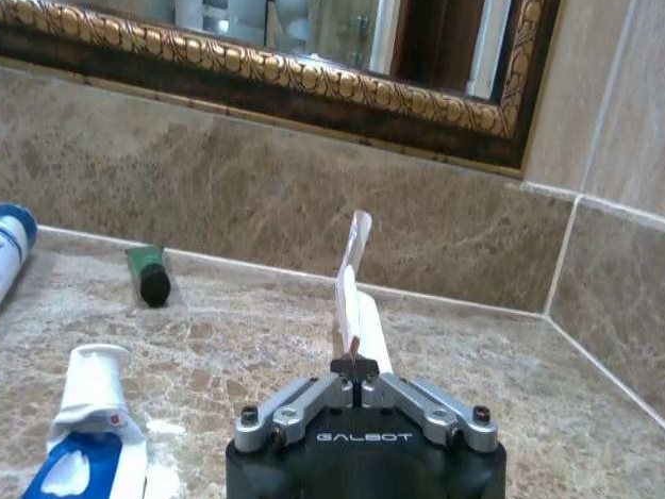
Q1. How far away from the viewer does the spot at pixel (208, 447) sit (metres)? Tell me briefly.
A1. Its depth is about 0.198 m.

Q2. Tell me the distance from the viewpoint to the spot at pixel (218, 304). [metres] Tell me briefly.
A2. About 0.324 m from the camera.

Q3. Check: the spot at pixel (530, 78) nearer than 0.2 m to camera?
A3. No

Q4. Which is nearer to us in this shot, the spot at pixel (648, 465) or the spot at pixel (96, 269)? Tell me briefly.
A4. The spot at pixel (648, 465) is the nearer one.

